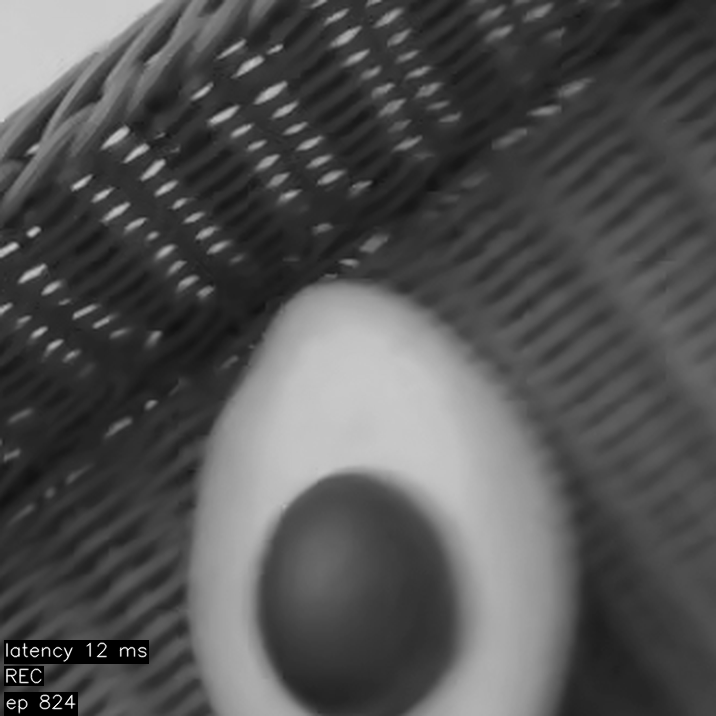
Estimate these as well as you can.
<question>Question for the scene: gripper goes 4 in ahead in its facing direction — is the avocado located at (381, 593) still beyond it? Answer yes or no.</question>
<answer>No.</answer>
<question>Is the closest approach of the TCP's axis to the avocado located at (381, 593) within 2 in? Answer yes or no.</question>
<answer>Yes.</answer>
